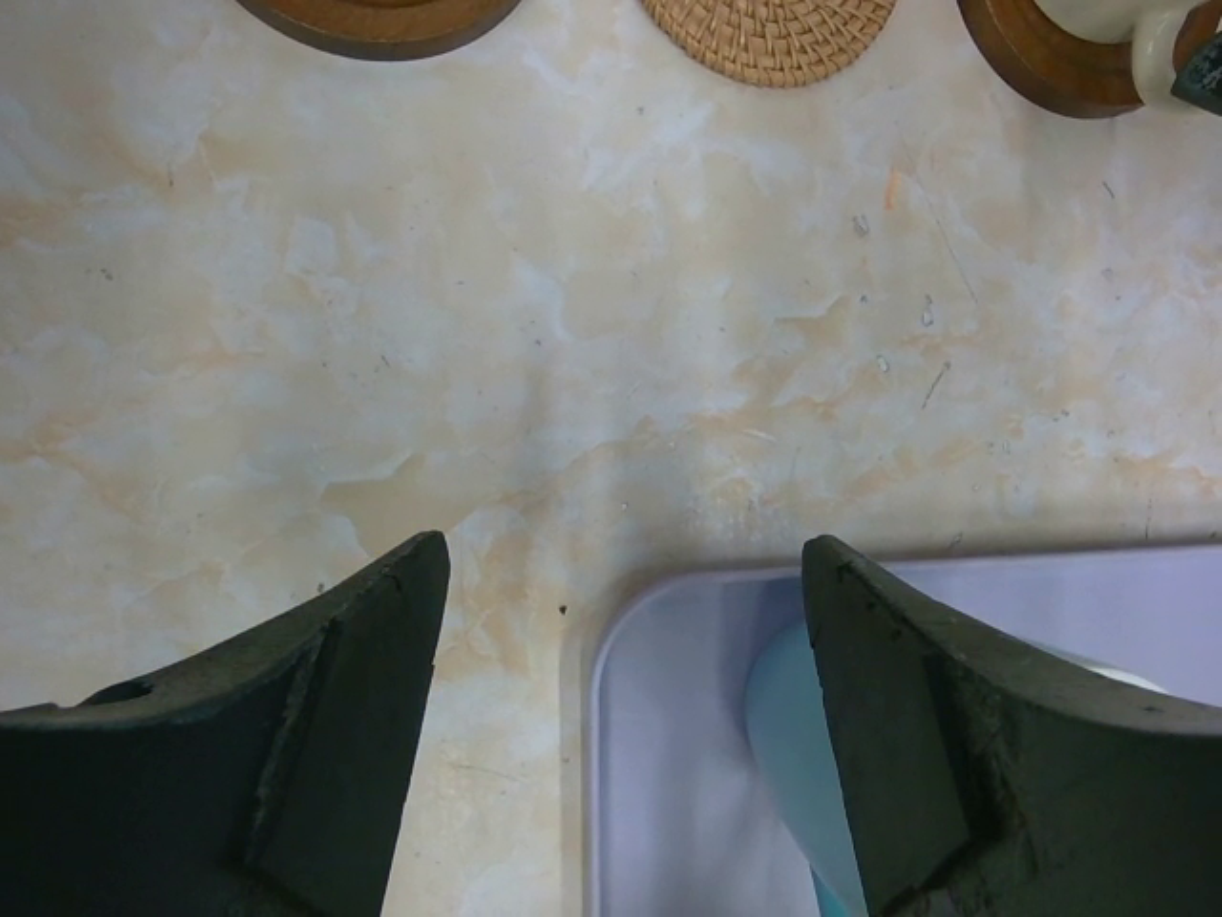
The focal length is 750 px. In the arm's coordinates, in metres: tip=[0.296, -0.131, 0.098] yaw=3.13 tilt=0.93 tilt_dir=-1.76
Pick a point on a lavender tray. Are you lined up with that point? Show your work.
Lavender tray: pixel (652, 765)
Where the gripper would land if lowered vertically: (567, 532)
Error right in the picture: about 0.027 m
Error up in the picture: about -0.075 m
Picture right, in the arm's axes = (cos(yaw), sin(yaw)) = (cos(3.13), sin(3.13)) = (-1.000, 0.012)
Picture up, in the arm's axes = (-sin(yaw), cos(yaw)) = (-0.012, -1.000)
Move = error right * picture right + error up * picture up = 0.027 * (-1.000, 0.012) + (-0.075) * (-0.012, -1.000) = (-0.026, 0.075) m
Goal = tip + move = (0.296, -0.131) + (-0.026, 0.075) = (0.270, -0.056) m
Distance to move = sqrt((-0.026)^2 + 0.075^2) = 0.079 m
Lined up (within 0.02 m)? 0.079 >= 0.02, so no
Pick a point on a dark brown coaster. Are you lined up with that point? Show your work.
Dark brown coaster: pixel (1041, 58)
Where the gripper would land if lowered vertically: (567, 532)
Error right in the picture: about 0.162 m
Error up in the picture: about 0.162 m
Picture right, in the arm's axes = (cos(yaw), sin(yaw)) = (cos(3.13), sin(3.13)) = (-1.000, 0.012)
Picture up, in the arm's axes = (-sin(yaw), cos(yaw)) = (-0.012, -1.000)
Move = error right * picture right + error up * picture up = 0.162 * (-1.000, 0.012) + 0.162 * (-0.012, -1.000) = (-0.164, -0.160) m
Goal = tip + move = (0.296, -0.131) + (-0.164, -0.160) = (0.132, -0.291) m
Distance to move = sqrt((-0.164)^2 + (-0.160)^2) = 0.229 m
Lined up (within 0.02 m)? 0.229 >= 0.02, so no
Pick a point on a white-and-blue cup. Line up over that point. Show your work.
White-and-blue cup: pixel (791, 744)
Where the gripper would land if lowered vertically: (567, 532)
Error right in the picture: about 0.054 m
Error up in the picture: about -0.054 m
Picture right, in the arm's axes = (cos(yaw), sin(yaw)) = (cos(3.13), sin(3.13)) = (-1.000, 0.012)
Picture up, in the arm's axes = (-sin(yaw), cos(yaw)) = (-0.012, -1.000)
Move = error right * picture right + error up * picture up = 0.054 * (-1.000, 0.012) + (-0.054) * (-0.012, -1.000) = (-0.053, 0.055) m
Goal = tip + move = (0.296, -0.131) + (-0.053, 0.055) = (0.243, -0.076) m
Distance to move = sqrt((-0.053)^2 + 0.055^2) = 0.076 m
Lined up before moving (within 0.02 m)? 0.076 >= 0.02, so no
